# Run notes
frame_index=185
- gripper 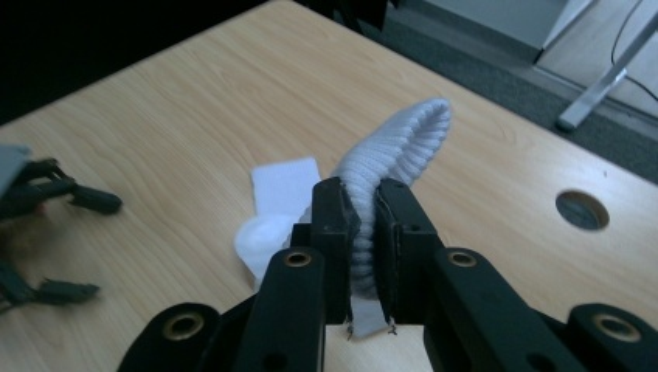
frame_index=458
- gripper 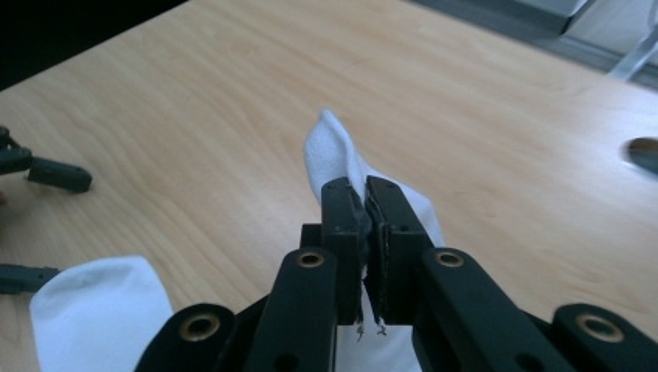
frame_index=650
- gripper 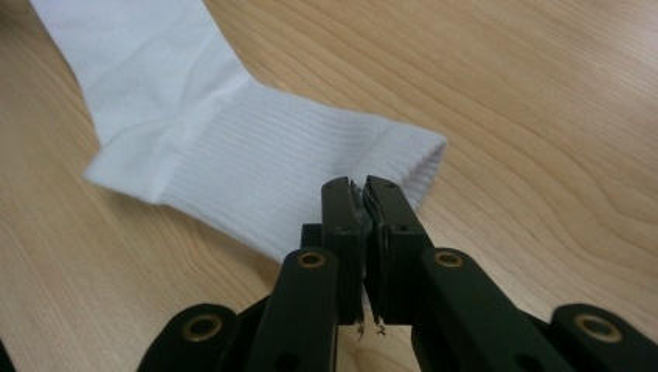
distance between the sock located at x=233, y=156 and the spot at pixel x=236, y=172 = 0.4 in
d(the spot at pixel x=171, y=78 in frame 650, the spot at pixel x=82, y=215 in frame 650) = 3.5 in
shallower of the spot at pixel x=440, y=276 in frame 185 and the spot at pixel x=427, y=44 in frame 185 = The spot at pixel x=440, y=276 in frame 185
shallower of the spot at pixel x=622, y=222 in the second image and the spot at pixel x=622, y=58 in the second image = The spot at pixel x=622, y=222 in the second image
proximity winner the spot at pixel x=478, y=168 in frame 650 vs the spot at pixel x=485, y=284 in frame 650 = The spot at pixel x=485, y=284 in frame 650
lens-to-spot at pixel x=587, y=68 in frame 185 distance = 56.6 in
